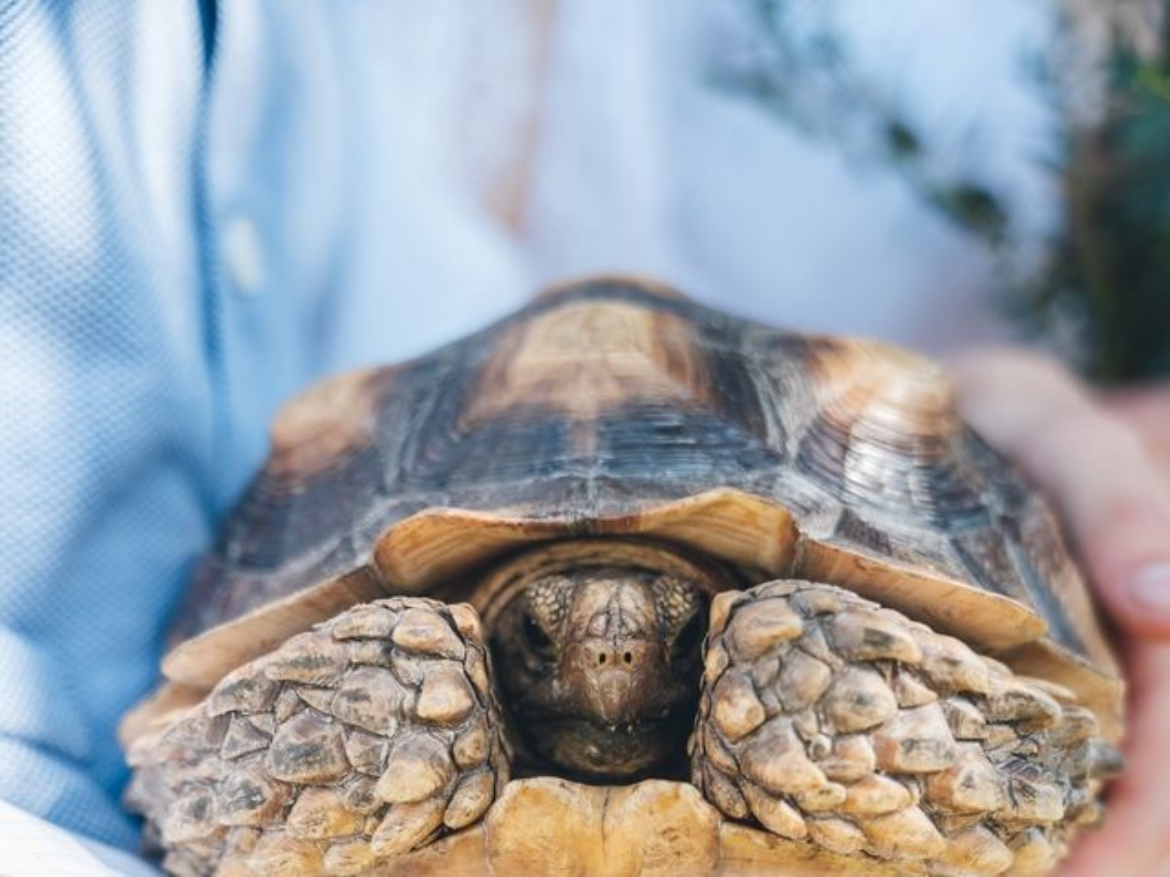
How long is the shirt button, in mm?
around 11 millimetres
